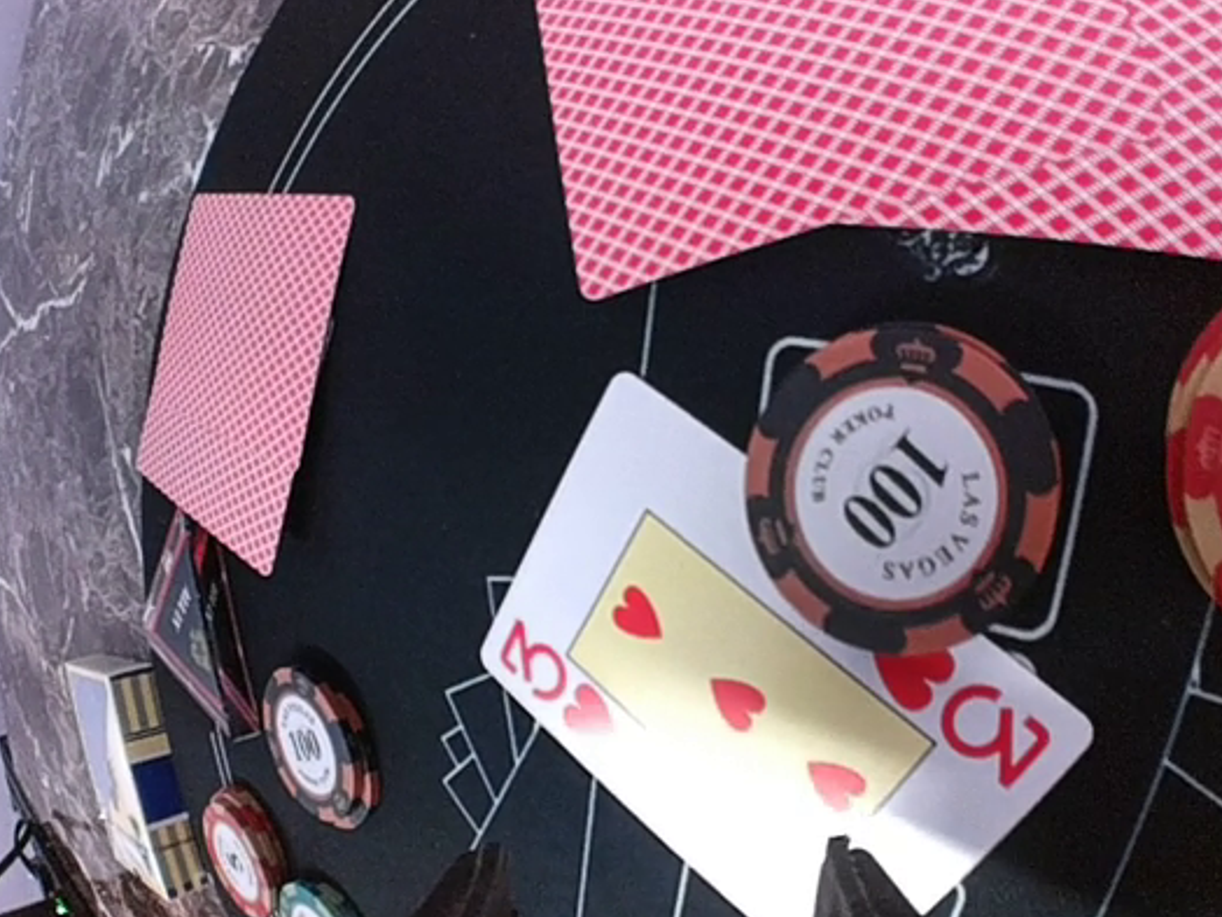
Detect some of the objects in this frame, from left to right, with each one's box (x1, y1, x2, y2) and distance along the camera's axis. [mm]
1. small cardboard box: [65, 656, 208, 901]; 234 mm
2. red patterned playing card: [140, 194, 354, 576]; 180 mm
3. black poker chip: [264, 665, 382, 831]; 171 mm
4. black poker chip: [746, 322, 1061, 653]; 92 mm

